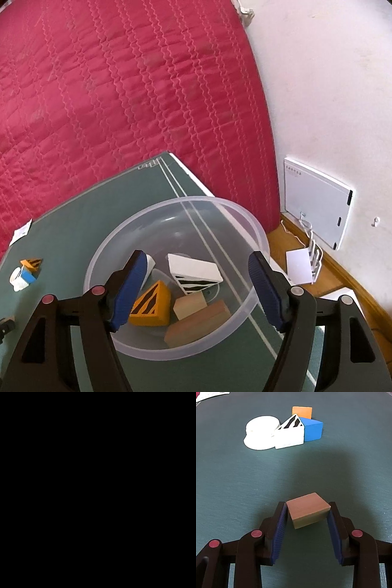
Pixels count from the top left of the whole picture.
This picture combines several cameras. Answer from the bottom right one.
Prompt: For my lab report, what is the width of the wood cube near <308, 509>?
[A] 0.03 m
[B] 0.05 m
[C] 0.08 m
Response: A

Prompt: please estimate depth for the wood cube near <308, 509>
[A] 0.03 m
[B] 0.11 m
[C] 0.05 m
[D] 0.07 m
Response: B

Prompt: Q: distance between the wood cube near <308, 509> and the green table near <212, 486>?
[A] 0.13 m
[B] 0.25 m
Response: A

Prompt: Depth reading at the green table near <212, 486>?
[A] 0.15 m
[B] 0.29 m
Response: A

